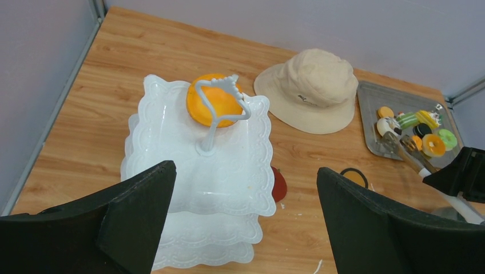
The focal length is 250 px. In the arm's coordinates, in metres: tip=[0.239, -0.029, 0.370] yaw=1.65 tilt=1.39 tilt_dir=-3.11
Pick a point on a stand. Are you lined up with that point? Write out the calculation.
Stand: pixel (171, 131)
Going straight down, the gripper lands at: (219, 209)
Gap right in the image ≈ -0.056 m
Gap up in the image ≈ 0.075 m
Image right, in the arm's axes = (cos(yaw), sin(yaw)) = (cos(1.65), sin(1.65)) = (-0.079, 0.997)
Image up, in the arm's axes = (-sin(yaw), cos(yaw)) = (-0.997, -0.079)
Move = gap right × image right + gap up × image up = -0.056 × (-0.079, 0.997) + 0.075 × (-0.997, -0.079) = (-0.070, -0.062) m
Goal = tip + move = (0.239, -0.029) + (-0.070, -0.062) = (0.169, -0.091) m
Length of the move = √((-0.070)² + (-0.062)²) = 0.094 m
Lined up (within 0.02 m)? 0.094 ≥ 0.02, so no
